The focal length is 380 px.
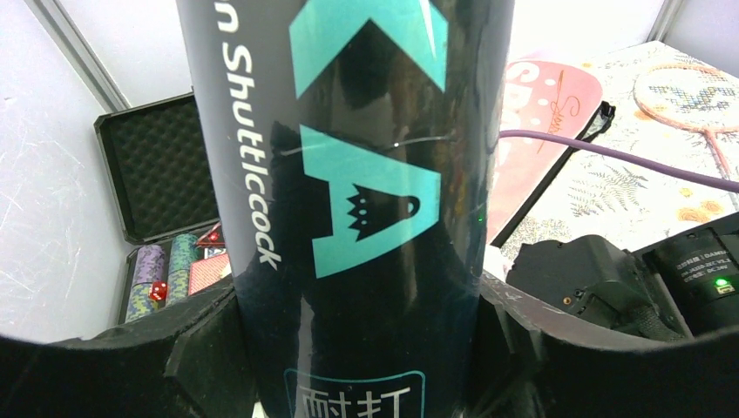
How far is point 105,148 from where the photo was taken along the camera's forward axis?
56.9 cm

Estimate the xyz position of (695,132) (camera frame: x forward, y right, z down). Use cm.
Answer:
(66.5, 58.3, -14.4)

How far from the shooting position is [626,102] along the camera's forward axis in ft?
2.451

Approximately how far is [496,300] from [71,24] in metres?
0.748

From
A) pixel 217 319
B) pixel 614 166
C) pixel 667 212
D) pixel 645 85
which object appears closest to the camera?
pixel 217 319

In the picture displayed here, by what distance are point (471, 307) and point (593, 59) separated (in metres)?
1.000

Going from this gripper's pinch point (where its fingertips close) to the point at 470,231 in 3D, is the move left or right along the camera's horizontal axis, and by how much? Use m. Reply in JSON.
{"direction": "right", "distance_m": 0.022}

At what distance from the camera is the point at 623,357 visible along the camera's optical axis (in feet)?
0.148

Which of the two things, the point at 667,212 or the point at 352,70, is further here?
the point at 667,212

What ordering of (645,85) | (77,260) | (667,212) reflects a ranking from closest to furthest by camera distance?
1. (77,260)
2. (667,212)
3. (645,85)

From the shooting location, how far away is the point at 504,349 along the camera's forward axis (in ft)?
0.277

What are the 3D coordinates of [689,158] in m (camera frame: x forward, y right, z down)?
(0.627, 0.539, -0.093)

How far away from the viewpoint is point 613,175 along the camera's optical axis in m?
0.621

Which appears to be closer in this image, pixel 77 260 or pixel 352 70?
pixel 352 70

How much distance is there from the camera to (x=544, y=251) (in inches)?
9.72

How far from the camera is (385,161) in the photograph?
0.200ft

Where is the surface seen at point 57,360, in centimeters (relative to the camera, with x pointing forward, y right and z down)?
(4.4, -3.7, 1.8)

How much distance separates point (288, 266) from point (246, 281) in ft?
0.053

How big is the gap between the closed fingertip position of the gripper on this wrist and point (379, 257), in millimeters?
82

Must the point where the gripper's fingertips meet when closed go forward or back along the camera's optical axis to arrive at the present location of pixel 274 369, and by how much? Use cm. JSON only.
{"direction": "back", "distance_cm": 6.1}

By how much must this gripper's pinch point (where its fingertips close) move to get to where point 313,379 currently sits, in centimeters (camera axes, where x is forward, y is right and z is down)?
(-6.7, -1.1, 1.8)

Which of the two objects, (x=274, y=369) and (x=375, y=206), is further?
(x=274, y=369)

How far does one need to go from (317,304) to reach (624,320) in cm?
24.2

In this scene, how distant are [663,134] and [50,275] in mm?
956

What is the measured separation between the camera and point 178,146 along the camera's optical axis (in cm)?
59.4

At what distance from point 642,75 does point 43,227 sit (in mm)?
1084

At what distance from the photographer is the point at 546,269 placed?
239 mm
